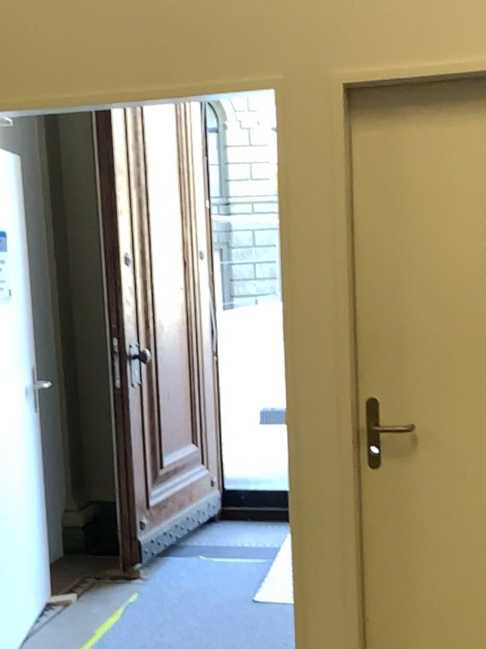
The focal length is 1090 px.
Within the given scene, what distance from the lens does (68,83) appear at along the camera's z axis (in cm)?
331

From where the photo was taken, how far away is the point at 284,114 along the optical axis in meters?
3.16

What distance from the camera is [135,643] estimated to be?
169 inches

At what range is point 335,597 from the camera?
3210 millimetres

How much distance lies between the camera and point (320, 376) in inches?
125

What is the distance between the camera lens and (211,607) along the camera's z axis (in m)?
4.69

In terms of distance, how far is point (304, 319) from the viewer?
318cm
